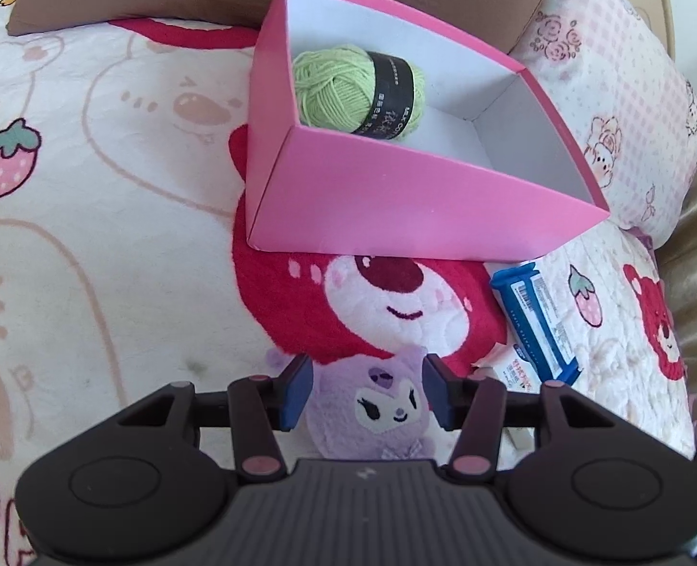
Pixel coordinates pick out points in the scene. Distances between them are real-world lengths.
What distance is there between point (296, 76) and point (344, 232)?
0.473 feet

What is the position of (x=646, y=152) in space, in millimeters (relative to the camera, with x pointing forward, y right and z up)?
(434, 521, 230)

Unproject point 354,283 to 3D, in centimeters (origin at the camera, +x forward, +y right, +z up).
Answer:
(23.8, 0.4, 0.0)

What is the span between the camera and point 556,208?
223 millimetres

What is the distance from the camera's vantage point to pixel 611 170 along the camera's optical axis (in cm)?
42.9

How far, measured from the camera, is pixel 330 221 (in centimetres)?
20.1

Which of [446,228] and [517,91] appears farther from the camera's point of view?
[517,91]

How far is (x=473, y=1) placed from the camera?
0.971ft

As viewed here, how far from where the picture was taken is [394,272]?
0.844 ft

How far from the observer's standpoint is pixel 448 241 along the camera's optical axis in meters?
0.252

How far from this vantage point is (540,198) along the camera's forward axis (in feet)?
0.674

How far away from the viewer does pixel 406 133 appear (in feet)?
0.948

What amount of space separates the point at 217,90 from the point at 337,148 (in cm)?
19.4

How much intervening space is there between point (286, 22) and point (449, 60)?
22.1cm

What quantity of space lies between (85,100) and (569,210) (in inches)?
15.37

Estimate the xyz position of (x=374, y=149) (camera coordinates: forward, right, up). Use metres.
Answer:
(0.147, 0.011, 0.058)

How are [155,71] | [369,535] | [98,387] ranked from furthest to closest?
1. [155,71]
2. [98,387]
3. [369,535]

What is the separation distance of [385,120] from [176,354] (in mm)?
227

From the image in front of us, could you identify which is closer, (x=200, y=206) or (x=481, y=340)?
(x=200, y=206)

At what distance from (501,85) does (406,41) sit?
5.27 inches

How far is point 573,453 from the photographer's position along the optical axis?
0.056 meters

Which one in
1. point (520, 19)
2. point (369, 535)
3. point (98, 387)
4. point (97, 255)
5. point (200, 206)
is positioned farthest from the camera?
point (520, 19)

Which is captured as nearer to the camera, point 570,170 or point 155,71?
point 155,71
